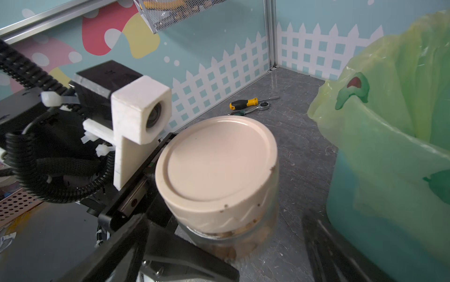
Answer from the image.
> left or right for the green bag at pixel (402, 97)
right
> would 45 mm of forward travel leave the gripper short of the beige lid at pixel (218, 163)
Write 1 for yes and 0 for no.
0
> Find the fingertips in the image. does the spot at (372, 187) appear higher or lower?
higher
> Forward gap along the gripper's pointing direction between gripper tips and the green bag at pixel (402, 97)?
105 mm
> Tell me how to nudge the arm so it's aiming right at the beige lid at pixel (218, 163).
3 mm left / 28 mm up
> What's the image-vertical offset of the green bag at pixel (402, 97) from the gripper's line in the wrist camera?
48 mm up
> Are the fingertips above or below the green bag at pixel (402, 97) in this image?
below
